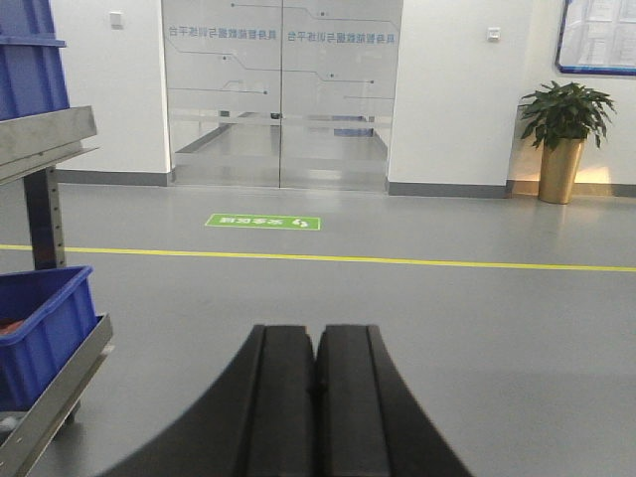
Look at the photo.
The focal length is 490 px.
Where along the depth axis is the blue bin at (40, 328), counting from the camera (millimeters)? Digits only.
992
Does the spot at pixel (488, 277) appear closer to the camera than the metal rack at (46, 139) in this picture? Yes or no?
no
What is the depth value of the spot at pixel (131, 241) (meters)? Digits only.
2.803
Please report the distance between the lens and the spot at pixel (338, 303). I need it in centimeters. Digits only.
214.0
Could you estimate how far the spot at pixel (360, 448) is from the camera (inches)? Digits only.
3.3
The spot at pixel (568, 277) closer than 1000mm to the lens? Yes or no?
no
